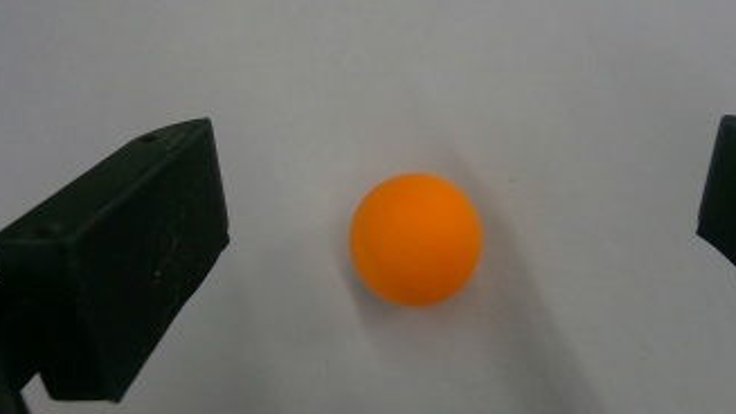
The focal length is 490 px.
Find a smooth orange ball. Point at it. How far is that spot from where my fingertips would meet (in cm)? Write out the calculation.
Where the fingertips would meet: pixel (465, 172), depth ~ 11.2 cm
Smooth orange ball: pixel (415, 226), depth ~ 14.1 cm
Ahead = object depth - fingertip depth = 14.1 - 11.2 = 2.9 cm
Right of the fingertips ~ -1.2 cm
Down from the fingertips ~ 1.7 cm
Straight-line distance = sqrt(ahead**2 + right**2 + down**2) = sqrt(2.9**2 + (-1.2)**2 + 1.7**2) = 3.6 cm
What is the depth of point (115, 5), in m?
0.210
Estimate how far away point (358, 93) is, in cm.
19.4
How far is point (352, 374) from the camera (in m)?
0.154
